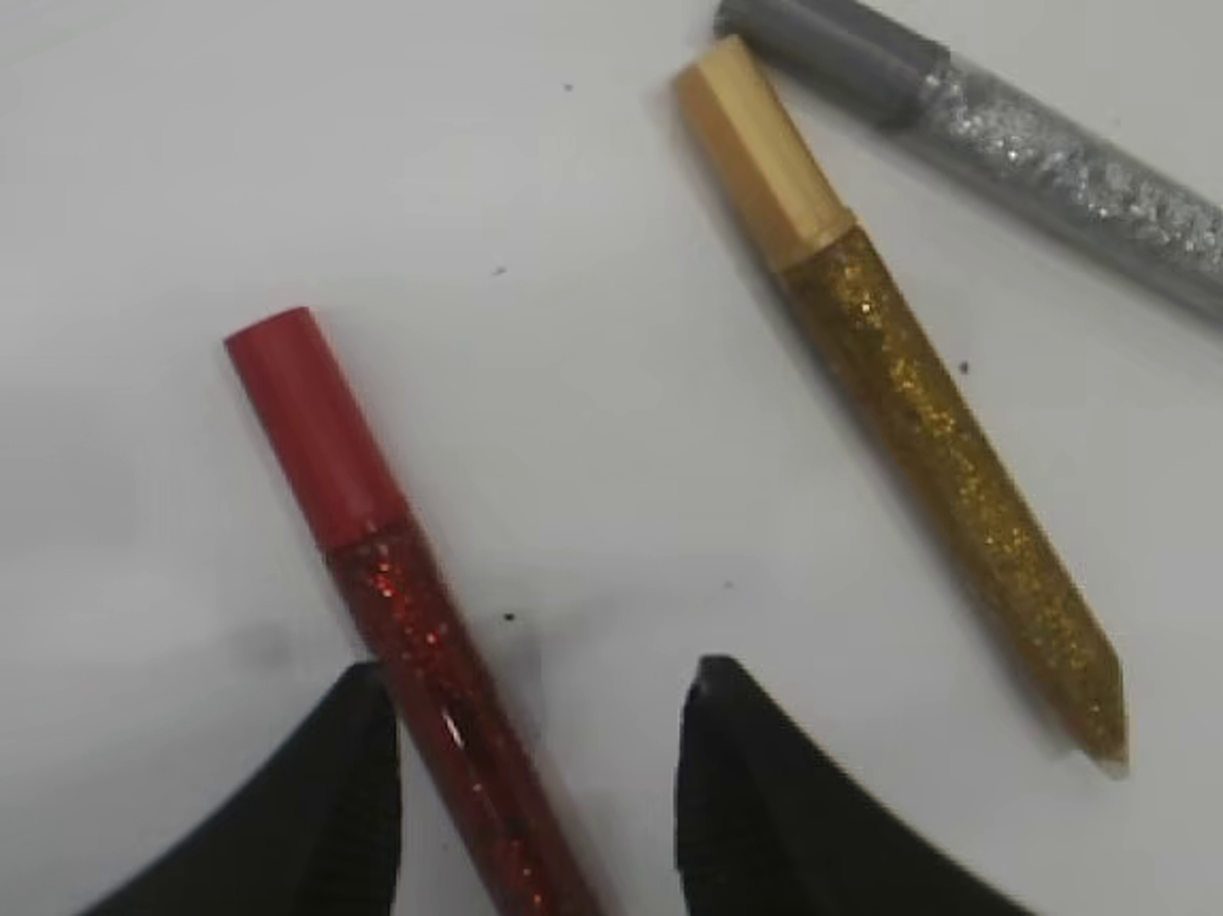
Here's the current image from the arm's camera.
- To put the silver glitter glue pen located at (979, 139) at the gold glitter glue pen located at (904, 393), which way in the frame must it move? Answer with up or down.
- down
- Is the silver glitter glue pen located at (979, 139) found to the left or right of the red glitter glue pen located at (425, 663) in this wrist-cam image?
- right
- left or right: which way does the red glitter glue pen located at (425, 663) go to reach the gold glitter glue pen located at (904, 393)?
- right
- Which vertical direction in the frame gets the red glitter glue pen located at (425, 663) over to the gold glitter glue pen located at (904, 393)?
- up
